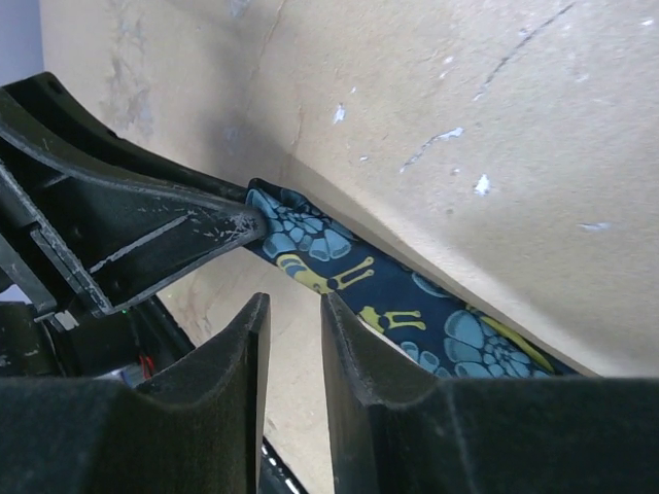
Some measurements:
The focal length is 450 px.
- point [263, 75] depth estimate (millimetres): 224
- point [127, 209] distance from lens (millimetres): 188
- point [166, 243] distance from viewpoint (millimetres): 198
- point [42, 198] or point [157, 178] farther away: point [157, 178]
- camera proximity point [82, 156] vs point [199, 296]: point [82, 156]
- 3D distance between point [42, 198] and point [199, 296] (millimetres): 167
- est. distance point [82, 156] to point [127, 209] (millimetres): 27
